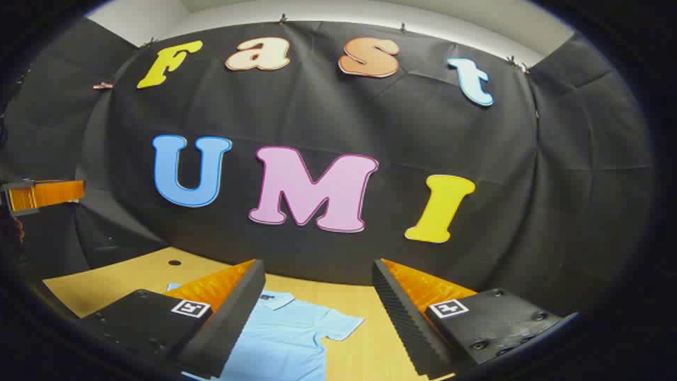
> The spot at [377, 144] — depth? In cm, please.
Maybe 65.3 cm.
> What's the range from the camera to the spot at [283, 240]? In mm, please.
Maybe 737 mm.
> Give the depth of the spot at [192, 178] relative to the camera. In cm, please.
The camera is 66.3 cm from the spot at [192, 178].
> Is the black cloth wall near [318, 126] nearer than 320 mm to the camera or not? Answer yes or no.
no
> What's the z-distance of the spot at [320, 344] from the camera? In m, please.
Maybe 0.490 m.
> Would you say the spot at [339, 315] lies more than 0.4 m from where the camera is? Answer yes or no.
yes
